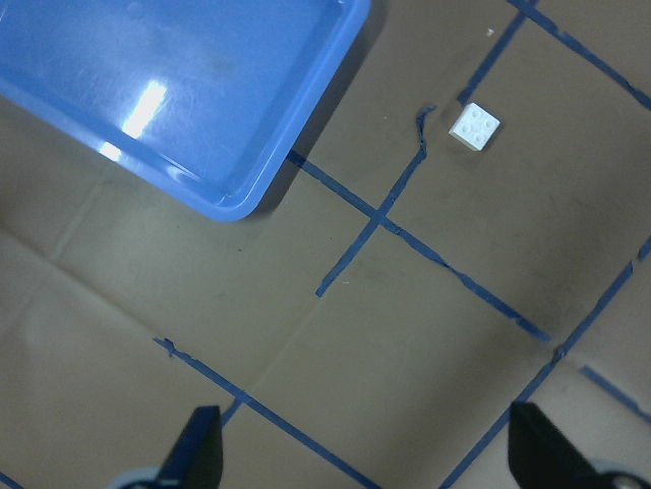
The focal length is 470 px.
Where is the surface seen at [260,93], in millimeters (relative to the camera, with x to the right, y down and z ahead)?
(-65, -147, 460)

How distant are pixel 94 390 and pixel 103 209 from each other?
0.651 feet

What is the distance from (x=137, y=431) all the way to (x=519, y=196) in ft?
1.555

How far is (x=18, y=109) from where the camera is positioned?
47.1 centimetres

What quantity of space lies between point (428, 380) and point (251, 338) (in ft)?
0.629

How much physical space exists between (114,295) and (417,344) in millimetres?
322

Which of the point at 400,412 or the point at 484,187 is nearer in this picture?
the point at 484,187

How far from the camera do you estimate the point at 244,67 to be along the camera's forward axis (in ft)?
1.500

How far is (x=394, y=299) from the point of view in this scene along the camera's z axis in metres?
0.487

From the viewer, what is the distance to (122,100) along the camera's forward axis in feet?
1.527

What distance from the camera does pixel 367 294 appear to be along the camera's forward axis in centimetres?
48.7

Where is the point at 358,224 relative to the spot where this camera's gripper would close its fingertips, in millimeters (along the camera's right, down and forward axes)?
(19, -78, 317)

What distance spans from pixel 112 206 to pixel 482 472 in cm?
48.3

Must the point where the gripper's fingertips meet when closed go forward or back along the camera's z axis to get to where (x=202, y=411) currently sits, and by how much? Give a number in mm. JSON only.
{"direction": "back", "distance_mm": 20}

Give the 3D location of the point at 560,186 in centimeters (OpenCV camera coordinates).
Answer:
(23.0, -5.7, 46.5)

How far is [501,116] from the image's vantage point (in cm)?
45.7

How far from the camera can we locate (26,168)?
18.89 inches

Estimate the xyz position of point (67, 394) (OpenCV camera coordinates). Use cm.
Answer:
(-28.4, 16.4, 51.5)

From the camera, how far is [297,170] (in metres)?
0.471

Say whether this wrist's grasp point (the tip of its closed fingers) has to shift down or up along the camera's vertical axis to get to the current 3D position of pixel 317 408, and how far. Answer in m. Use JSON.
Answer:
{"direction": "down", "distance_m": 0.117}

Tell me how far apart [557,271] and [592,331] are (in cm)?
7.5

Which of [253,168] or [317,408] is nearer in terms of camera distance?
[253,168]

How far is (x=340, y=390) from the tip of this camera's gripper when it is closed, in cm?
35.7

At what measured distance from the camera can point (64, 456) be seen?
0.525m
